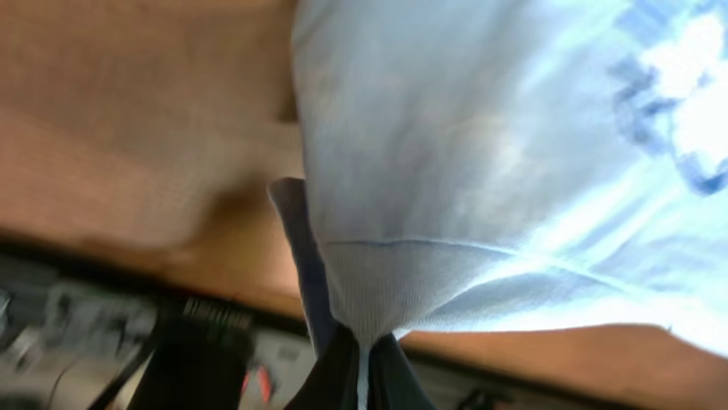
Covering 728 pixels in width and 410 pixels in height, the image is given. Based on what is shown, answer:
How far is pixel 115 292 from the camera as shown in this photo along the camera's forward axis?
0.23m

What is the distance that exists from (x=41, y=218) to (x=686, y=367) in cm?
56.3

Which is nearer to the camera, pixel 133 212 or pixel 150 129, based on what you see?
pixel 150 129

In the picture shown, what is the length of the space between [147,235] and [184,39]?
0.422ft

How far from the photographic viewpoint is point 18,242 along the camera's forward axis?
0.23m

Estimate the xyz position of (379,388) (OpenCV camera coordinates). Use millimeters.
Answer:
(2, 31, 62)

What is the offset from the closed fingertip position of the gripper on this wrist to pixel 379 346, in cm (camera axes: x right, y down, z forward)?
(0.4, -0.5, -1.9)

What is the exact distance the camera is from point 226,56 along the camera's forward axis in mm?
190

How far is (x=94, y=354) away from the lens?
260 millimetres

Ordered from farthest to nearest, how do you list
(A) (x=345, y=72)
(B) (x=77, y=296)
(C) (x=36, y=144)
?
(B) (x=77, y=296)
(C) (x=36, y=144)
(A) (x=345, y=72)

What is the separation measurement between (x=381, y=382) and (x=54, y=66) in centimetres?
22.7

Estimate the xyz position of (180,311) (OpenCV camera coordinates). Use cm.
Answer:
(-12.1, 6.8, 23.9)

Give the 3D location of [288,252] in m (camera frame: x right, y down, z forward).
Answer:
(-0.054, 0.032, 0.256)

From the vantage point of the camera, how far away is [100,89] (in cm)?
19.3

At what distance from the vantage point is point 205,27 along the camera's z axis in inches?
7.18

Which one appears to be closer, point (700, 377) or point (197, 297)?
point (197, 297)

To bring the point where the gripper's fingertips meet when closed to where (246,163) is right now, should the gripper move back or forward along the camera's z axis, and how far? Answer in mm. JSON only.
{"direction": "forward", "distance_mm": 126}

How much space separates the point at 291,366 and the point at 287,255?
90 mm

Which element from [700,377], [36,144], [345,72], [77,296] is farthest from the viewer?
[700,377]

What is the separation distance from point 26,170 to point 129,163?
58 millimetres

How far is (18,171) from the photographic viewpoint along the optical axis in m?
0.21

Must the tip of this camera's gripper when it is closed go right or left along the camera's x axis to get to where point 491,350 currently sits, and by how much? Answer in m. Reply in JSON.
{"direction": "right", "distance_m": 0.113}

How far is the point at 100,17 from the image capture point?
0.579 ft

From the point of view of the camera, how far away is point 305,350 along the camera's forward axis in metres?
0.27

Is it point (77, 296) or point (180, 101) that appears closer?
point (180, 101)

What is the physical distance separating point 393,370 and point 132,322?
0.25m

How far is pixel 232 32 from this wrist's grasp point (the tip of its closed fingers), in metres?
0.16
